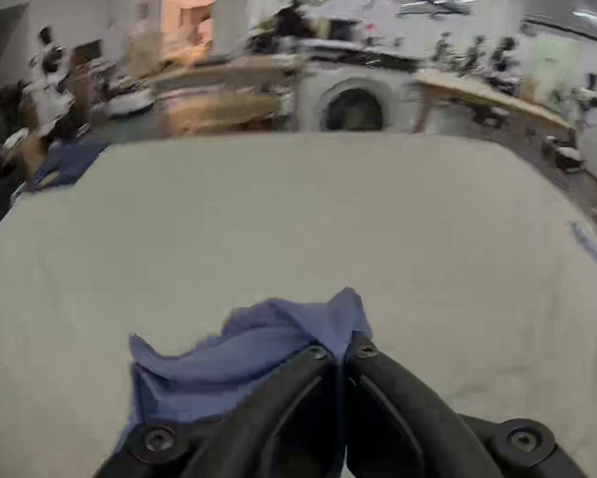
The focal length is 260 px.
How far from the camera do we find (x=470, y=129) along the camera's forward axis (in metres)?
2.85

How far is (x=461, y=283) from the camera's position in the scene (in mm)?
372

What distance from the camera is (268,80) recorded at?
1.17m

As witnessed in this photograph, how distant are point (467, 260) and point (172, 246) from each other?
534 millimetres

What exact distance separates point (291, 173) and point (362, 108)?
32.87 inches

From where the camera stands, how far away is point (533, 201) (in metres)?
0.56

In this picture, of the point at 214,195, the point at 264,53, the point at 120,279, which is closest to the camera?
the point at 120,279

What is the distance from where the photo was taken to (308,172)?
613 millimetres

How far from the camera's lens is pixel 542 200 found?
1.849 feet

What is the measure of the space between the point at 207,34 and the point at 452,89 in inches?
225.48

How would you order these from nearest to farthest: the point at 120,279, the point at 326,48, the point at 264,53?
1. the point at 120,279
2. the point at 326,48
3. the point at 264,53

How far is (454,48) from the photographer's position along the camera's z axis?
421.0 centimetres

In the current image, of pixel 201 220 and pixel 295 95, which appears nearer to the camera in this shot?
pixel 201 220

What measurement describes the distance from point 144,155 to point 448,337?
0.88 meters

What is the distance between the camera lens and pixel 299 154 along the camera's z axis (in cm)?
68.3

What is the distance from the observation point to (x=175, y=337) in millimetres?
307

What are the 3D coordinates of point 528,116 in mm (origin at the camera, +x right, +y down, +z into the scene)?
(1500, -807, 1099)

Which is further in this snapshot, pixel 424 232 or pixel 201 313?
pixel 424 232

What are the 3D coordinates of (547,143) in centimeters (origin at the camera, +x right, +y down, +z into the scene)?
(351.2, -133.9, 229.5)

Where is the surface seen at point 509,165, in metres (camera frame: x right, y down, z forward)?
(0.797, -0.272, 0.725)

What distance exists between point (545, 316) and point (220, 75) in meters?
1.46

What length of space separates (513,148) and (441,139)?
112.86 inches
